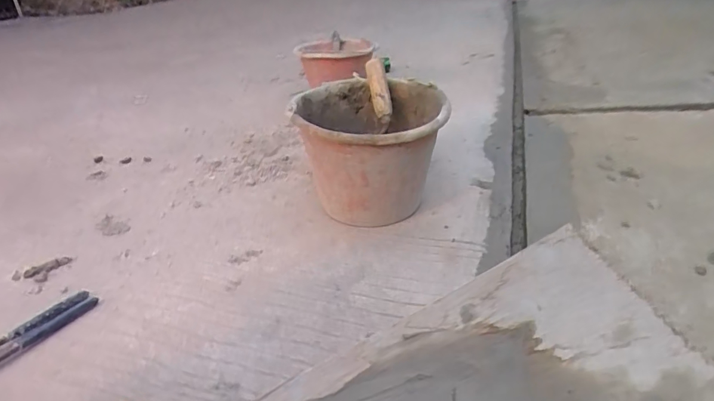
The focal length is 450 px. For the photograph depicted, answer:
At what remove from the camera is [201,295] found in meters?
0.640

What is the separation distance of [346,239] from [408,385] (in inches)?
19.41

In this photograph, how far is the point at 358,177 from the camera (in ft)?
2.281

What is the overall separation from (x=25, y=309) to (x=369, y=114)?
0.630 m

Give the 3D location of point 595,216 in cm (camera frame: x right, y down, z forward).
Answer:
(39.8, 2.7, 74.4)

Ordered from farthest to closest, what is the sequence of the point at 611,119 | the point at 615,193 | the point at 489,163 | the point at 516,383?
the point at 611,119
the point at 489,163
the point at 615,193
the point at 516,383

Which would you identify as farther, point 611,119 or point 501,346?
point 611,119

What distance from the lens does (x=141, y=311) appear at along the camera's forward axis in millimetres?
624

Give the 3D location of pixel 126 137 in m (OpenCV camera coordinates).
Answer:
(-0.603, -0.165, 1.166)

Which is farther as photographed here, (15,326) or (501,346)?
(15,326)

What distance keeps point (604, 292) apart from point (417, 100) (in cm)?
59.3

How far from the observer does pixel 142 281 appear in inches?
26.79

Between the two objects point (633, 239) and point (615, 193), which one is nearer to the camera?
point (633, 239)

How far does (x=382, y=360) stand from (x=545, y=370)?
0.316 feet

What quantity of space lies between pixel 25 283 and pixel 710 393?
2.909 feet

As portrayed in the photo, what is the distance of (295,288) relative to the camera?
0.647m

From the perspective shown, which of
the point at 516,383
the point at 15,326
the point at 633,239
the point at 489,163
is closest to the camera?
the point at 516,383

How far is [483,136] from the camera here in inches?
44.42

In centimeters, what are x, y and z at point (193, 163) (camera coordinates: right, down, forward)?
(-37.9, -8.6, 103.2)

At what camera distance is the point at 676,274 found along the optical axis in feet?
1.987

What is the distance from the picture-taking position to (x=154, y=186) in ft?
3.123

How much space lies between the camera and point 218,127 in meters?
1.170

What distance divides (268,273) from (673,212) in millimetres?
646
